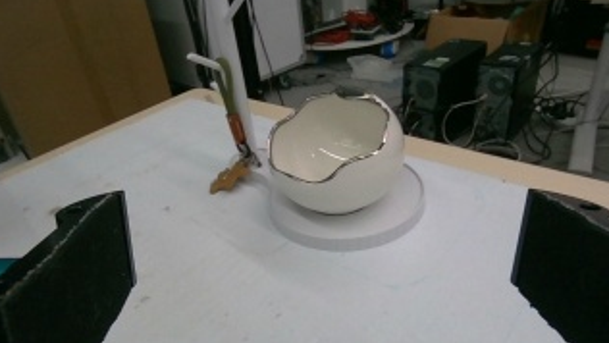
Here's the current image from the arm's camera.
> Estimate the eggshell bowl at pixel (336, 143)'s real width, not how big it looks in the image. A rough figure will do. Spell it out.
Five inches.
